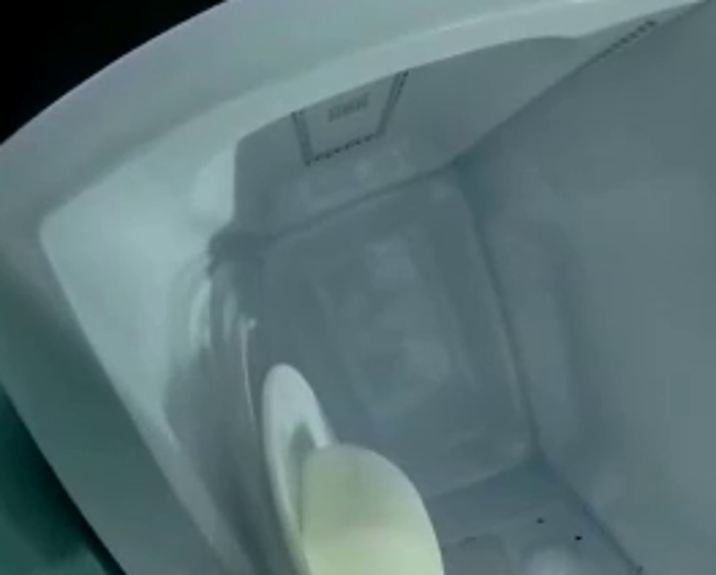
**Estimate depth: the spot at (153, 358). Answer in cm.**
10.0 centimetres.

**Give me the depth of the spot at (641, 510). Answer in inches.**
8.1 inches, roughly.

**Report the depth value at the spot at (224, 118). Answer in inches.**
3.6 inches or so.

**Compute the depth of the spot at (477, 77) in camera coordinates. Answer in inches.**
7.2 inches, roughly.

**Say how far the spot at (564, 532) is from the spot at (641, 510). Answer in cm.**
It comes to 7.7 centimetres.

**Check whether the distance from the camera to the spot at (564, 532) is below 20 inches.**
Yes.

